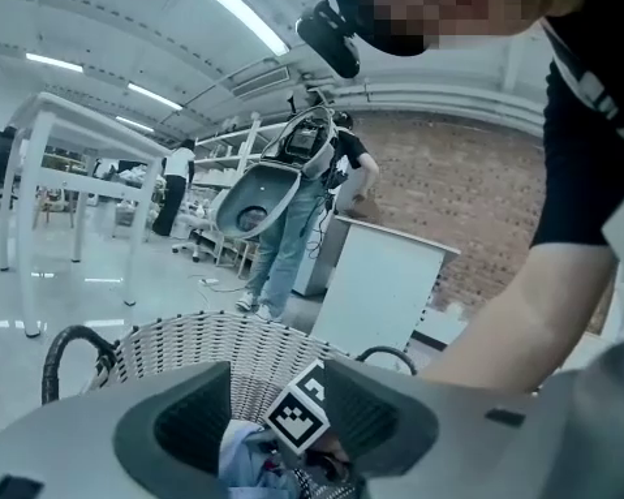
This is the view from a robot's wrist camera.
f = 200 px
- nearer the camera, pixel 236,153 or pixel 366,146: pixel 366,146
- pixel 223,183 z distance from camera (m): 2.8
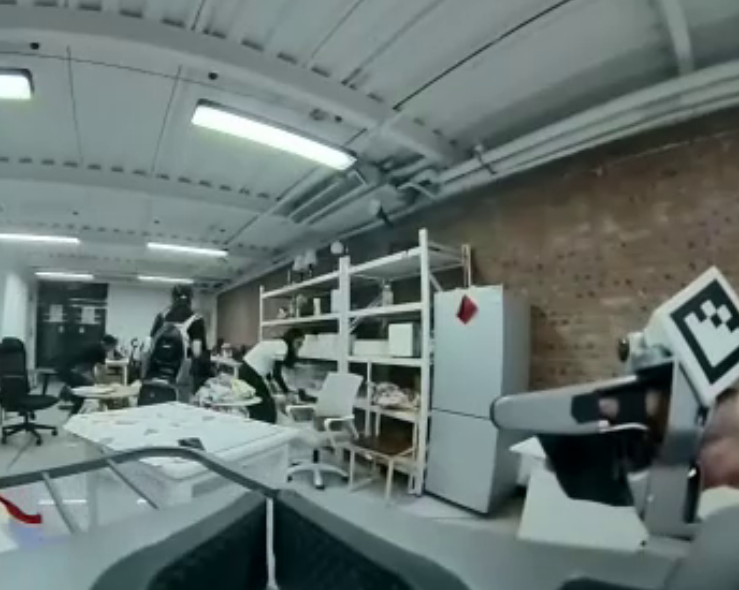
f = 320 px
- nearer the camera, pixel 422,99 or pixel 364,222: pixel 422,99
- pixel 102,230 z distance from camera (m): 3.8
